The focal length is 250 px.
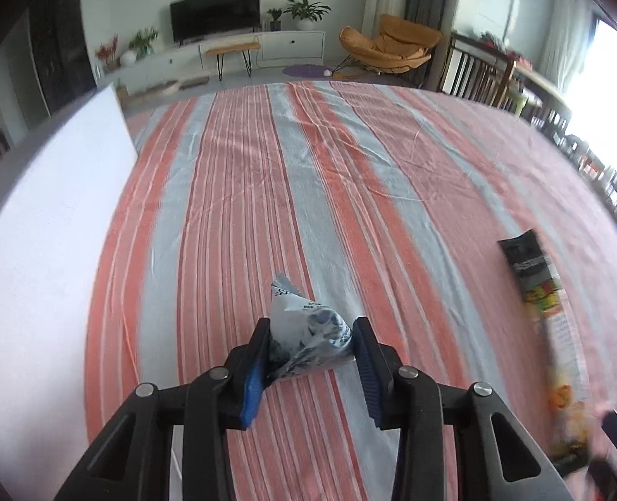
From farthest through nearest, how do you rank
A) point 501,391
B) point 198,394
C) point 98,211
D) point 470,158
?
point 470,158, point 98,211, point 501,391, point 198,394

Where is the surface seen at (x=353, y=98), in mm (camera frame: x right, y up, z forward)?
(64, 222, 322)

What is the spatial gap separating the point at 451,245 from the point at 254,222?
145 millimetres

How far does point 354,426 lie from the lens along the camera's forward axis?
102 millimetres

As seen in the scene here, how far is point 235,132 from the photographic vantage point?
249 mm

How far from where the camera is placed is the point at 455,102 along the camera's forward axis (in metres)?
0.387

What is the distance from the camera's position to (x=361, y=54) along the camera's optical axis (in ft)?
4.486

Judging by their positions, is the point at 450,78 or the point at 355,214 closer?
the point at 355,214

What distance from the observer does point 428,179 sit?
0.214m

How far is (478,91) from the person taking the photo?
1.337 m

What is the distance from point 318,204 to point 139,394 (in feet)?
0.533

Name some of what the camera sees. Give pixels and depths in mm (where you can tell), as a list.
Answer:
- white-and-blue snack packet [309,340]: 97 mm
- window [598,112]
- striped tablecloth [243,207]: 182 mm

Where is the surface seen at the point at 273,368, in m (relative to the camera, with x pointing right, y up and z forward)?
(-0.015, -0.050, 0.099)

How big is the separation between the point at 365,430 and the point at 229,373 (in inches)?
3.01

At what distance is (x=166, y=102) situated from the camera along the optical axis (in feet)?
5.160

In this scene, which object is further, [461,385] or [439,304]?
[439,304]

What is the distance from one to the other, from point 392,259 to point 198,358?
0.431 feet

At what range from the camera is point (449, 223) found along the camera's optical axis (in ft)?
0.601
